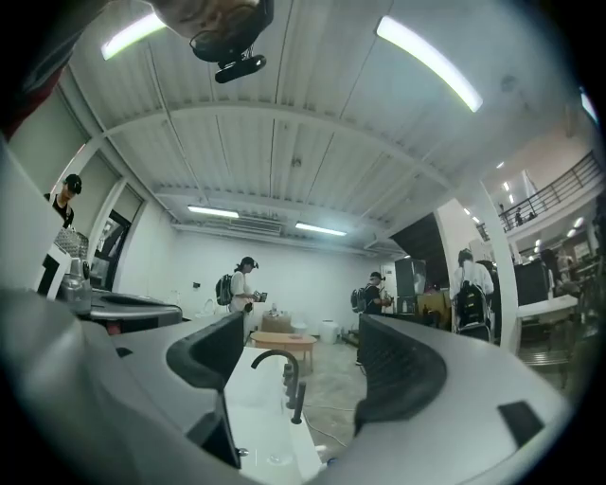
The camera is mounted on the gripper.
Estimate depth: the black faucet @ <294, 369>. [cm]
49.5 cm.
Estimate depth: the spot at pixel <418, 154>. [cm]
137.1 cm.
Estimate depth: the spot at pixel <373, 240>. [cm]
355.8 cm.
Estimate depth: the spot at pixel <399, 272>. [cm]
273.5 cm.
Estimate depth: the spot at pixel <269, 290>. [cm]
338.9 cm.
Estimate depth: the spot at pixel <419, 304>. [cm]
188.0 cm.
